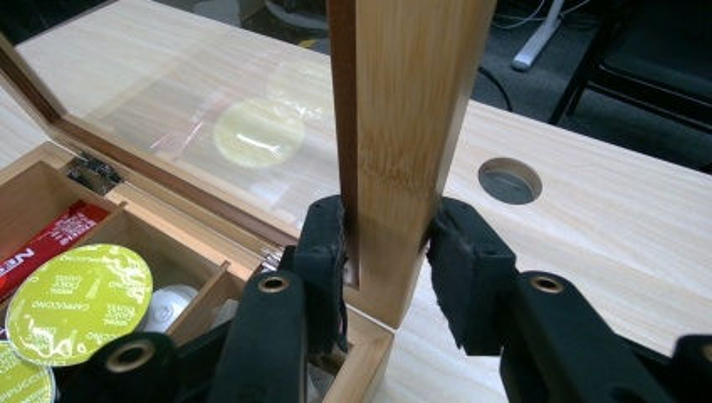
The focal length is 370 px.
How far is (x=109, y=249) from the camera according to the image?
170 mm

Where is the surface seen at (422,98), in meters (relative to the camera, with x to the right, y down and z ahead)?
(0.011, -0.018, 0.062)

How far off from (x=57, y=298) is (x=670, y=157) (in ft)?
5.146

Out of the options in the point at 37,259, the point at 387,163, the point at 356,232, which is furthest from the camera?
the point at 37,259

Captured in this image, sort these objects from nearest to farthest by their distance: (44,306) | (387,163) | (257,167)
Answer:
1. (387,163)
2. (44,306)
3. (257,167)

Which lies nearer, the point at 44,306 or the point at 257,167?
the point at 44,306

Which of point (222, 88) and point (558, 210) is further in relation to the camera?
point (222, 88)

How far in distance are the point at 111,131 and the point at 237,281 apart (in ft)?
0.845

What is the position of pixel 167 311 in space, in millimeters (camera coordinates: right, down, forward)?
(-95, 56, 183)

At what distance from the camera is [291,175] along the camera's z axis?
29.7cm

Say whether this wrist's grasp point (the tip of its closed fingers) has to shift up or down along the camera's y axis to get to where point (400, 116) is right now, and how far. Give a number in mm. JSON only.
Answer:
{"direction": "up", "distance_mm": 22}

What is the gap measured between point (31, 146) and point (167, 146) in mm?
120

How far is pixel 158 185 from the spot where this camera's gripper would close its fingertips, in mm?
130

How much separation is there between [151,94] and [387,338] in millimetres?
349

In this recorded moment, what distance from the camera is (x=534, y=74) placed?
57.82 inches

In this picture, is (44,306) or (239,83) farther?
(239,83)

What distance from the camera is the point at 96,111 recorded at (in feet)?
1.142

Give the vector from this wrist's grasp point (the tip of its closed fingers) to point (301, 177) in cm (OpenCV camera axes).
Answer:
(-5.2, -2.6, 18.3)

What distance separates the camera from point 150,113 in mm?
347

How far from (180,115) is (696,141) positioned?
1.596m

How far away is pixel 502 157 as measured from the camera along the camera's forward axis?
30.9 centimetres

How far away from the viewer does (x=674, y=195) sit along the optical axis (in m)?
0.283

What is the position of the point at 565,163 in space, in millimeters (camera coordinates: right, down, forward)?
(176, -31, 304)

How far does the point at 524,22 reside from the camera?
1.677 metres

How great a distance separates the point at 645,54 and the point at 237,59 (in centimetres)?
87.2

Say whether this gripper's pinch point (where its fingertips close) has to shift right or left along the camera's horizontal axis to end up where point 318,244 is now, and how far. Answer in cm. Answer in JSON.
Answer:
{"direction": "left", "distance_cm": 1.7}

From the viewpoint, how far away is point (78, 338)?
146 millimetres
